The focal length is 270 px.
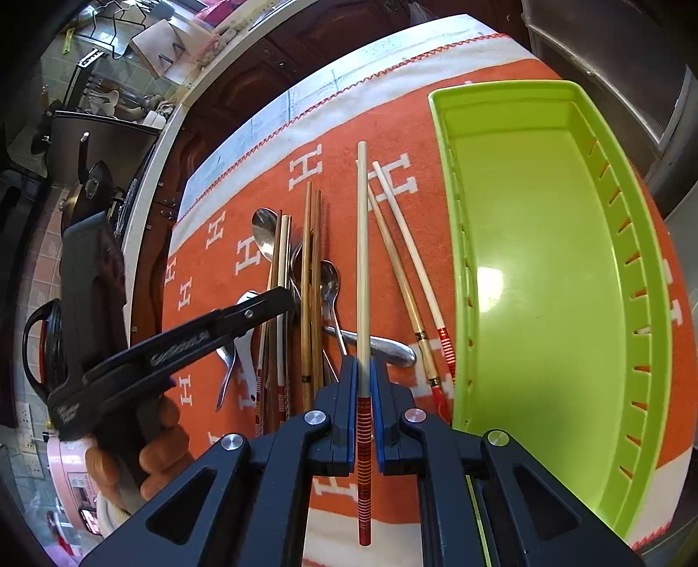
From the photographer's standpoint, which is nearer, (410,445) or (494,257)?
(410,445)

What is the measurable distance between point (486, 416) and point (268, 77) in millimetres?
947

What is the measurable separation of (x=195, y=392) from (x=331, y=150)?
34.5cm

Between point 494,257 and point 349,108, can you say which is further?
point 349,108

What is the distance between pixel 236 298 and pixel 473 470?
0.28 metres

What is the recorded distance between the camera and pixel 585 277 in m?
0.12

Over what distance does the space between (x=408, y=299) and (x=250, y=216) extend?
0.23 metres

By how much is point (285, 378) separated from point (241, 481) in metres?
0.16

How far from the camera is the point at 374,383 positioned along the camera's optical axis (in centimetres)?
10.4

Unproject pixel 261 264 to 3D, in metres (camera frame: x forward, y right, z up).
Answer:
(0.261, -0.103, 0.035)

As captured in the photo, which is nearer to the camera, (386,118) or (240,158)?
(386,118)

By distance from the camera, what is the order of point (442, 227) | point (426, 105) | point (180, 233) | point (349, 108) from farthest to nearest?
point (180, 233) → point (349, 108) → point (426, 105) → point (442, 227)

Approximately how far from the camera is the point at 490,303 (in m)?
0.14

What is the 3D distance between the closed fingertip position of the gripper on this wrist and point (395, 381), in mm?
50

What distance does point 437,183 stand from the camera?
0.586ft

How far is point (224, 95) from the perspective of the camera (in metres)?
0.59

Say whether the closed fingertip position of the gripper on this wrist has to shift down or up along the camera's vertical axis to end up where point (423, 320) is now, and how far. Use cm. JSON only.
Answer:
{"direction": "up", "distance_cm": 2.2}

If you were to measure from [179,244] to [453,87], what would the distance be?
0.49m

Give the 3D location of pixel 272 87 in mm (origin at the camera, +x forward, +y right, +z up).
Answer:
(620, -280, 670)

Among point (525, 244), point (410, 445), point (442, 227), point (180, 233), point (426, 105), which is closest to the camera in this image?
point (410, 445)

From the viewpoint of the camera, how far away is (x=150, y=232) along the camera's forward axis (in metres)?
0.47

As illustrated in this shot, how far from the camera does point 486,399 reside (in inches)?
5.35

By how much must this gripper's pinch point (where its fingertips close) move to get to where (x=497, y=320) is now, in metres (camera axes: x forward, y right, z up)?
(0.013, 0.079, 0.024)

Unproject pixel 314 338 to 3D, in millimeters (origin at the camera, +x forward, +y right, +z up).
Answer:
(198, -35, -30)

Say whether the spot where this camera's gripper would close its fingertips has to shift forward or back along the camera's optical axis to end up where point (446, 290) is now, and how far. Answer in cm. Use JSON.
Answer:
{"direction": "forward", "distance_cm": 3.5}

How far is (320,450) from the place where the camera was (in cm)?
6.8

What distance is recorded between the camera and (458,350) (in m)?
0.11
